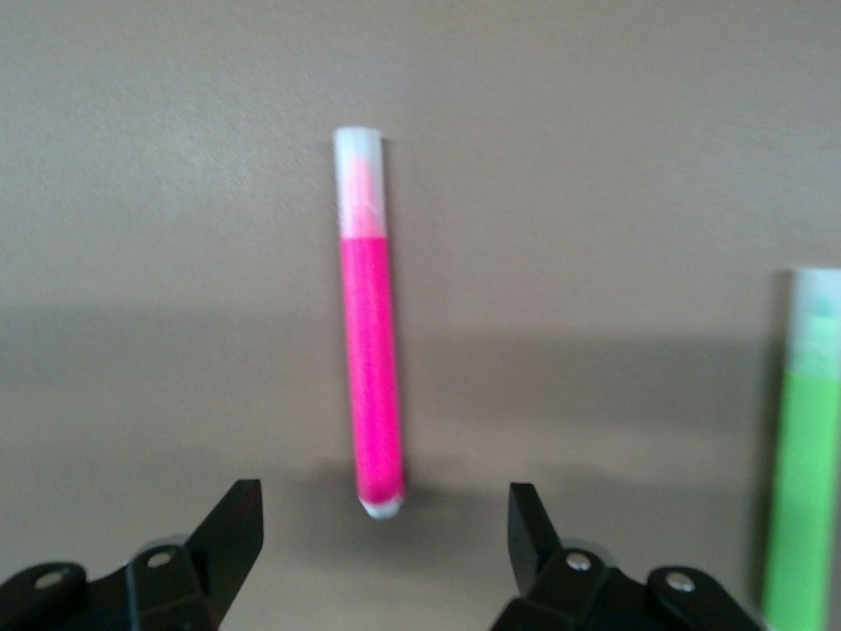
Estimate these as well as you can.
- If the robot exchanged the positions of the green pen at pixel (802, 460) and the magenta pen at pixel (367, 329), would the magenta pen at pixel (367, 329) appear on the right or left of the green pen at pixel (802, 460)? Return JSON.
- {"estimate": "right"}
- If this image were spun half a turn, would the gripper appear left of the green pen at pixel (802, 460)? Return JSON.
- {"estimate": "no"}
